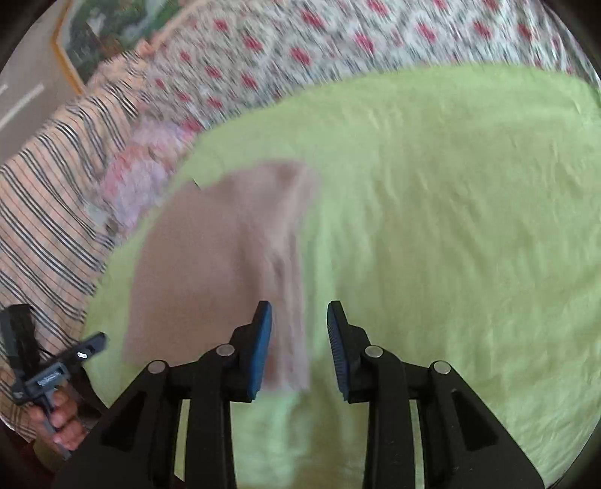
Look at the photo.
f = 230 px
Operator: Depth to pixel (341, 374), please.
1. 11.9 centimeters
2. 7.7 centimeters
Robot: 2
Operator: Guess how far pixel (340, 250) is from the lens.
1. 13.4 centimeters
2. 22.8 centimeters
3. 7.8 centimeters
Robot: 2
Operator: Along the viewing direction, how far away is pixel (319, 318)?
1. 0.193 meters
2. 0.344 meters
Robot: 1
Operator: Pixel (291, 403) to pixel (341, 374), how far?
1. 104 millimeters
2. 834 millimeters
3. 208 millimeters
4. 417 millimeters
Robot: 1
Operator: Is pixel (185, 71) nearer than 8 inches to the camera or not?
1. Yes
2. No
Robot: 2
